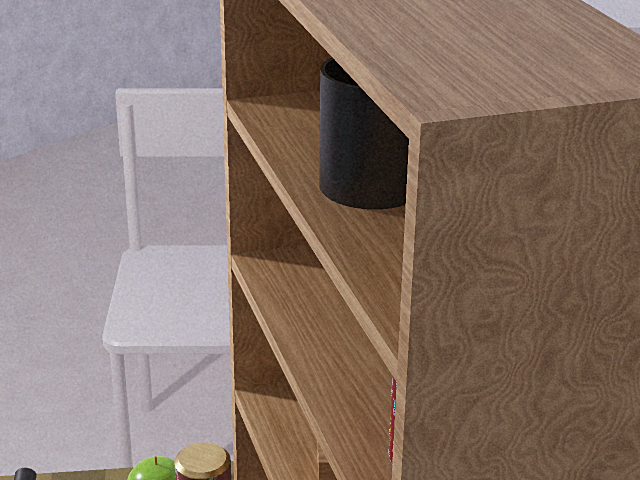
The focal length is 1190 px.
[request] Estimate the extra distance from the camera to the point at (x=129, y=264) compared with the point at (x=265, y=264). Measure in centimeters. No need to be exact.
[reply] 162 cm
[request] Which is the more distant of the point at (x=195, y=448) and the point at (x=505, y=181)?
[reply] the point at (x=195, y=448)
[request] How far is the point at (x=195, y=448) from the point at (x=294, y=180)? Measure in centimeters. No need to be exact.
[reply] 36 cm
[request] distance camera the point at (x=294, y=180)
Measure in centimeters. No need to be exact.
[reply] 88 cm
[request] Find the distance between the point at (x=629, y=360) and the camera. Measure in centimeters. No need to be exact.
[reply] 71 cm
[request] Give the depth of the point at (x=628, y=274) relative to the camera. Measure in centimeters. No need to be exact.
[reply] 68 cm
[request] Report the point-to-point distance between the point at (x=505, y=181) and the point at (x=129, y=264). Measure in centimeters. No need to be exact.
[reply] 215 cm
[request] Between the point at (x=628, y=274) and the point at (x=629, y=360), how far is it? Measure in centimeters. No need to be exact.
[reply] 6 cm
